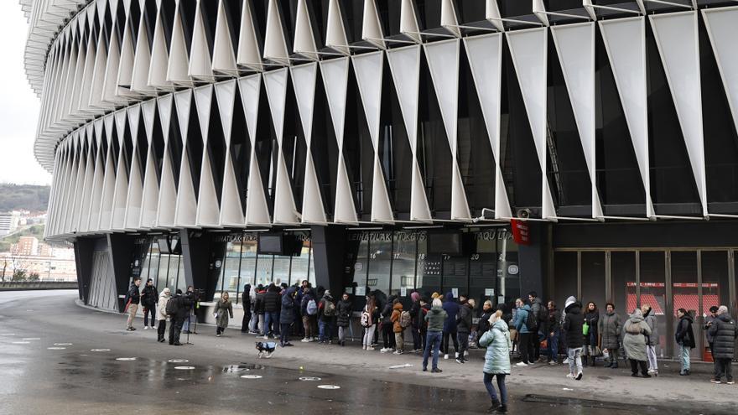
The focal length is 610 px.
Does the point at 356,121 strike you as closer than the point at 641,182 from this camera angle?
No

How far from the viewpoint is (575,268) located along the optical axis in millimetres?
19016

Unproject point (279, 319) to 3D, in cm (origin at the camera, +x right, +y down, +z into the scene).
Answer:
(-285, 359, 1944)

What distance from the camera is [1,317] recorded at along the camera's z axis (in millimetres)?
26188

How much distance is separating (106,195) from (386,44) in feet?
58.4

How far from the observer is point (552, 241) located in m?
19.2

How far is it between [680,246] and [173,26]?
21.2m

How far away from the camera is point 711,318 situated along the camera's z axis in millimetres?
14242

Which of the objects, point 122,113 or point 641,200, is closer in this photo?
point 641,200

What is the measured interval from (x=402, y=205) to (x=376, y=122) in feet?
9.56

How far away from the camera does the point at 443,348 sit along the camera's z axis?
1847cm

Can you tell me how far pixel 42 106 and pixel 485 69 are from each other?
34.4 meters

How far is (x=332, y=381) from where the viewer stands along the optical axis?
12.5 meters

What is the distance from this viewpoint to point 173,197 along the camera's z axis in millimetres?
26391

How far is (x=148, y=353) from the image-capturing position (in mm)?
16031

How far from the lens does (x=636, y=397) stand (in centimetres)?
1149

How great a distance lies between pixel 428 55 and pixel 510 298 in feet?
26.8

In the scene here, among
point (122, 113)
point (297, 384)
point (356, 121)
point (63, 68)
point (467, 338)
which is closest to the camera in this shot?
point (297, 384)

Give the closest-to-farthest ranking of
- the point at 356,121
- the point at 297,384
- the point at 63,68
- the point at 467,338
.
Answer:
the point at 297,384, the point at 467,338, the point at 356,121, the point at 63,68

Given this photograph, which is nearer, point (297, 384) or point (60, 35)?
point (297, 384)

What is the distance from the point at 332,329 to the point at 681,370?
34.0ft

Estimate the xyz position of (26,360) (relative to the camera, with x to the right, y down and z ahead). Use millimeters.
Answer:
(-7737, 3447, 13758)

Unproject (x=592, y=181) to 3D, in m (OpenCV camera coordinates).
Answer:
(6.19, -0.72, 16.86)
